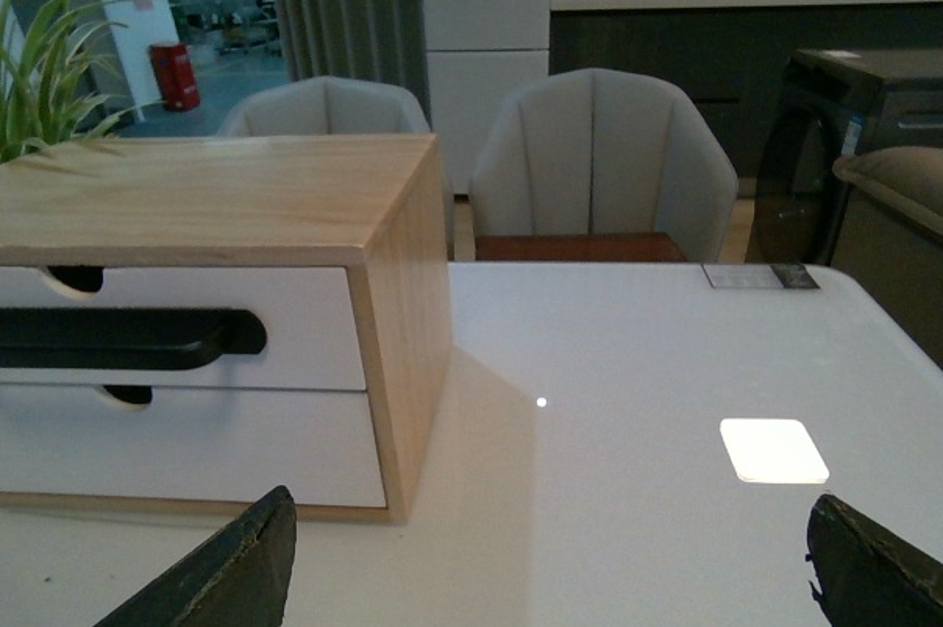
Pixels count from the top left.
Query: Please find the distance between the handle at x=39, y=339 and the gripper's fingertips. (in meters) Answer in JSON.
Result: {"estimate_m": 0.357}
